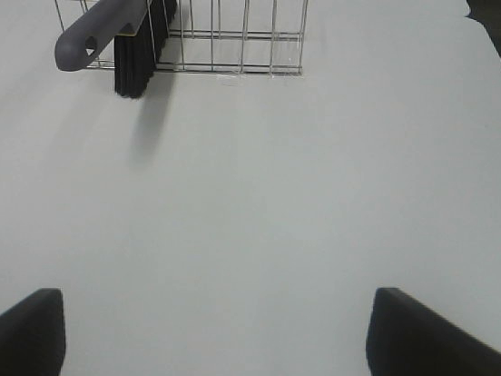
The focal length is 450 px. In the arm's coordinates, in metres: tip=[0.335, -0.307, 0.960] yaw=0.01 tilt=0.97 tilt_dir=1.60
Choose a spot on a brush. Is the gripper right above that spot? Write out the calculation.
Brush: pixel (98, 33)
Spot straight below the gripper: below the image
Error right in the image ≈ -0.100 m
Error up in the image ≈ 0.308 m
Image right, in the arm's axes = (cos(yaw), sin(yaw)) = (cos(0.01), sin(0.01)) = (1.000, 0.010)
Image up, in the arm's axes = (-sin(yaw), cos(yaw)) = (-0.010, 1.000)
Move = error right · image right + error up · image up = -0.100 · (1.000, 0.010) + 0.308 · (-0.010, 1.000) = (-0.103, 0.307) m
Target = tip + move = (0.335, -0.307) + (-0.103, 0.307) = (0.232, 0.000) m
Distance to move = √((-0.103)² + 0.307²) = 0.324 m
Lined up (within 0.02 m)? 0.324 ≥ 0.02, so no
